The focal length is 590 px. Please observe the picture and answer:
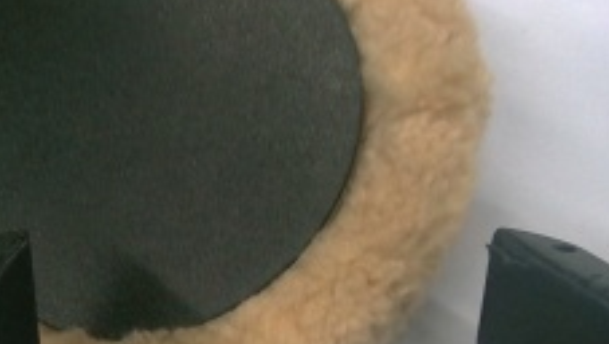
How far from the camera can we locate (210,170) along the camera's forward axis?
0.331 feet

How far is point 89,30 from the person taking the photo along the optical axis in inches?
4.37

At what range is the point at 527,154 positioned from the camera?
0.140 m

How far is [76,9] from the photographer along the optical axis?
0.113 m

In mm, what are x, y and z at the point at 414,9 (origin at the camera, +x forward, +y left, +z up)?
(119, -20, 31)

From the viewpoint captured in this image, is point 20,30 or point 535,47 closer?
point 20,30

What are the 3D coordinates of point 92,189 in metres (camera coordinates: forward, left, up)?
(0.104, 0.039, -0.003)

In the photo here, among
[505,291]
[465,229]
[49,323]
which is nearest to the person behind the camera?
[505,291]

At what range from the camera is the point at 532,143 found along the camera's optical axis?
0.141 metres

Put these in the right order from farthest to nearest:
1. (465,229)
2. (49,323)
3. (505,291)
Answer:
(465,229)
(49,323)
(505,291)

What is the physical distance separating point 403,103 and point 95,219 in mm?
62

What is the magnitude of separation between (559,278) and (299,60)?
53 millimetres

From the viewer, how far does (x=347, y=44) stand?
120 millimetres

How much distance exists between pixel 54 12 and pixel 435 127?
0.256 ft

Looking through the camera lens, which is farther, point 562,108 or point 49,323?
point 562,108

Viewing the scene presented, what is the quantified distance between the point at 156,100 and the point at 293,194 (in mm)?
31

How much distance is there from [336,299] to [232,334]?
0.064 feet

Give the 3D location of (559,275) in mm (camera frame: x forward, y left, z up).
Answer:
(78, -31, -13)

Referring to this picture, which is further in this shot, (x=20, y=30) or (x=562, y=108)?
(x=562, y=108)

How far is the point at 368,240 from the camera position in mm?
109

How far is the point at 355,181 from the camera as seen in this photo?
0.114 metres

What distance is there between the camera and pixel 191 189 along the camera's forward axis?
0.329 ft

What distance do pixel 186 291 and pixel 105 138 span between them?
3.3 cm
